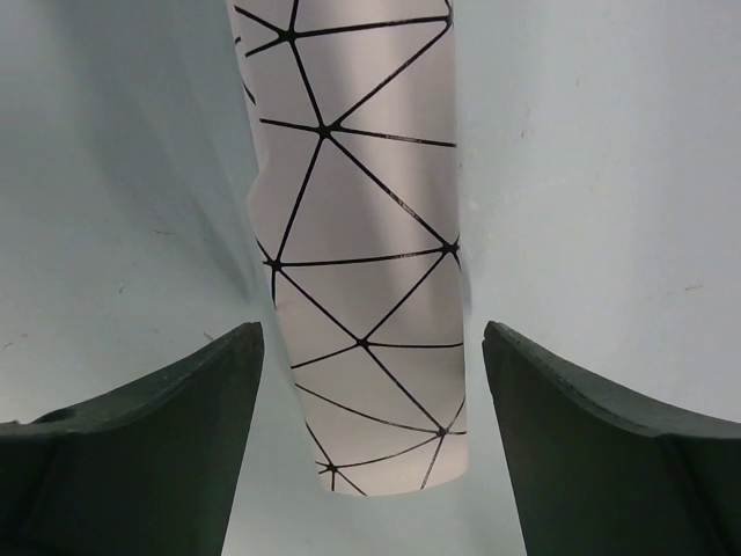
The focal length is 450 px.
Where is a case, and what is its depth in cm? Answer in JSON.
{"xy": [359, 174], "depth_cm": 10.5}
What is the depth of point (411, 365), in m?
0.131
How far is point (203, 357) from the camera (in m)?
0.110
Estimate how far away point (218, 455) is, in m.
0.109
